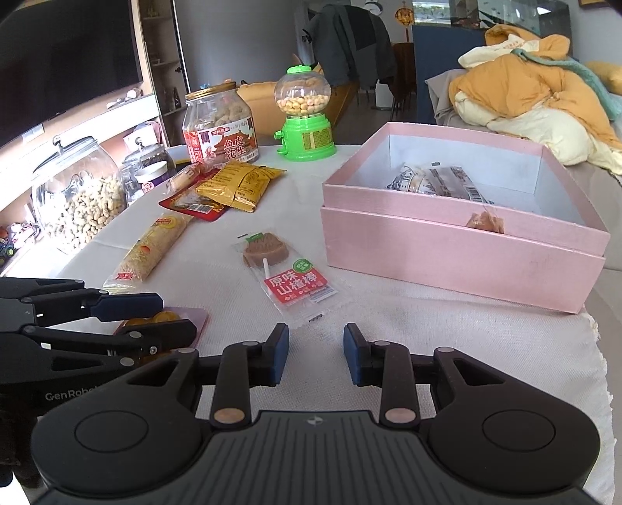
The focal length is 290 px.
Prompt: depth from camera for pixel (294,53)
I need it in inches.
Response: 156.0

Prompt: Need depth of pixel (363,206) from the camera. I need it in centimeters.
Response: 17.8

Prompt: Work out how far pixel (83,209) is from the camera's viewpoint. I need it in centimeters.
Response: 53.6

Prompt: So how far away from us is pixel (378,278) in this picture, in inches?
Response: 8.1

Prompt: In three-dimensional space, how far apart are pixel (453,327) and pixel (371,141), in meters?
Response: 0.186

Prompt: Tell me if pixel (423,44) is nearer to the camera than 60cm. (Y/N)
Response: N

